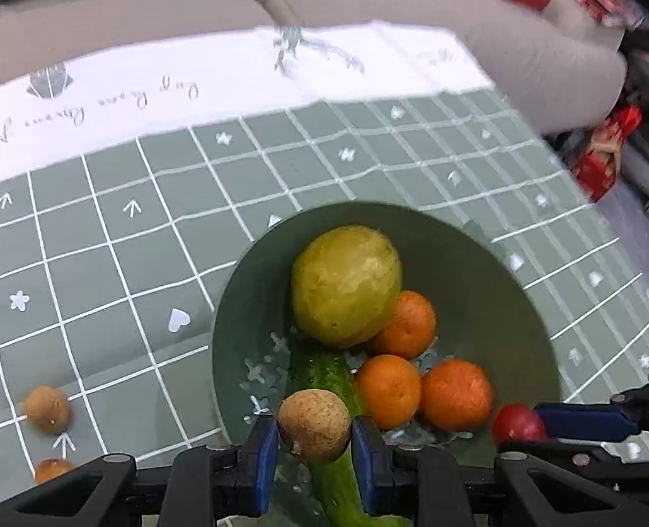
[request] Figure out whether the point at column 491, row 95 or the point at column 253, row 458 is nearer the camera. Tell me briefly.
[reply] That's the point at column 253, row 458.
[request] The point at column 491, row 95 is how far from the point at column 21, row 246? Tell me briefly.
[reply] It's about 0.544 metres.
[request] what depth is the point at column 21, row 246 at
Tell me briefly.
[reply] About 0.282 metres.
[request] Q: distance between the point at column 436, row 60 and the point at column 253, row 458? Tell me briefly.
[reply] Looks like 0.580 metres.
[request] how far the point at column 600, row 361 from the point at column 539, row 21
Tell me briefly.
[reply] They're about 0.839 metres apart.
